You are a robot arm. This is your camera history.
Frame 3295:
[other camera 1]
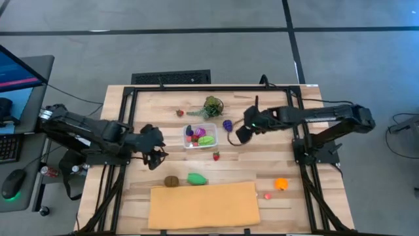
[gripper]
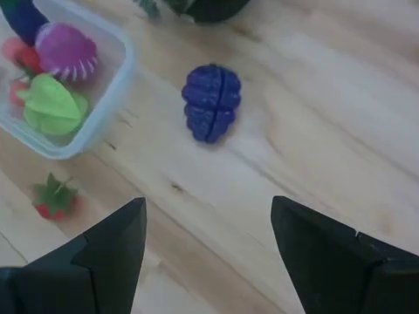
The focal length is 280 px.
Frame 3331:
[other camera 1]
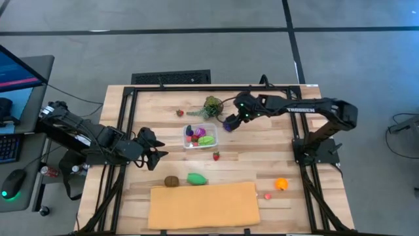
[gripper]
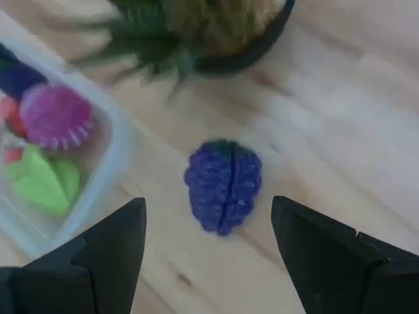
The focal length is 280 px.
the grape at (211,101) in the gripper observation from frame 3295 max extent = 6.3 cm
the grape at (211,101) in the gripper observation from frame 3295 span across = 4.3 cm
